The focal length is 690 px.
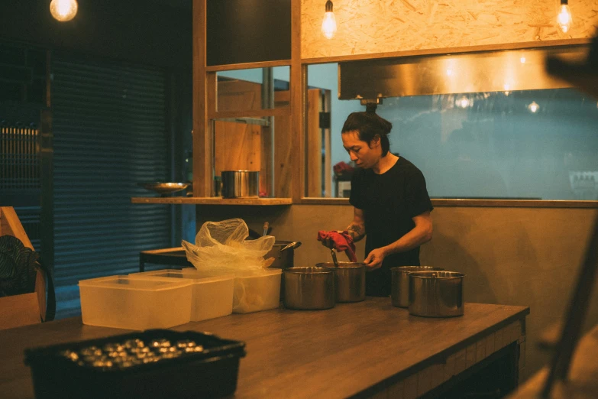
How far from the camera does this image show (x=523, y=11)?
4.26 metres

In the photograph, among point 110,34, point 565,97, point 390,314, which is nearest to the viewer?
point 390,314

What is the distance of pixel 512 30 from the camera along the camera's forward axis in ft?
14.1

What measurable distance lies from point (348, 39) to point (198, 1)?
1374 mm

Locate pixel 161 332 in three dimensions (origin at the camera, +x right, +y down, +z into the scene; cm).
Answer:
(-35, 34, 176)

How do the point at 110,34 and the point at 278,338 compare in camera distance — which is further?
the point at 110,34

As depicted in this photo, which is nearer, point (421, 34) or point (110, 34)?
point (421, 34)

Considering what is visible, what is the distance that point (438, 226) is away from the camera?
4477mm

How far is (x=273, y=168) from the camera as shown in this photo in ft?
17.4

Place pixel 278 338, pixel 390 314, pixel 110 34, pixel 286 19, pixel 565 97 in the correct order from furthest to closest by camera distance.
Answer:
pixel 110 34, pixel 286 19, pixel 565 97, pixel 390 314, pixel 278 338

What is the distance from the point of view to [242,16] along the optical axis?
5293 mm

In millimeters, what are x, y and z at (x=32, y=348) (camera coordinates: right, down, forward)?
(-580, 325, 1496)

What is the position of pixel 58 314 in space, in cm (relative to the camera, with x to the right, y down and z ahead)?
(-236, 113, 675)

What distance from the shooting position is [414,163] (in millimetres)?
4840

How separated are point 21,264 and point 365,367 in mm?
1956

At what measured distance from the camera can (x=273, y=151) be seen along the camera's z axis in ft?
17.5

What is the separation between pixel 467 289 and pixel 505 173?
0.78 metres

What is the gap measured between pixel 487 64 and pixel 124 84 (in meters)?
4.47

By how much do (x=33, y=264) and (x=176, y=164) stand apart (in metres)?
4.92

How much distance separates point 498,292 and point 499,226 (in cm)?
41

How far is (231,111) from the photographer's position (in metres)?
5.39

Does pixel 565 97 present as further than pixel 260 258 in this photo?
Yes

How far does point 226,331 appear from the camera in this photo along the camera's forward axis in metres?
2.29
